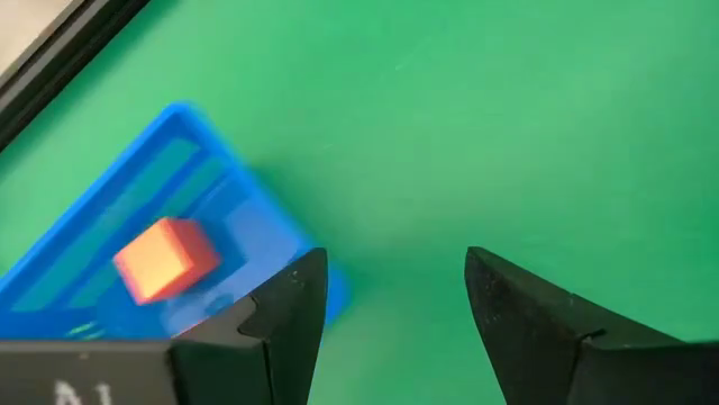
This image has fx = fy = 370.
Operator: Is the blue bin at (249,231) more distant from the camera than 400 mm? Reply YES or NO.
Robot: NO
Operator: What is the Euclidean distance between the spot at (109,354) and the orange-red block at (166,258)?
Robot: ~159 mm
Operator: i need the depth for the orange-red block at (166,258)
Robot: ~176 mm
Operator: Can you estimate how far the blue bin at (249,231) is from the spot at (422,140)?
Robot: ~106 mm
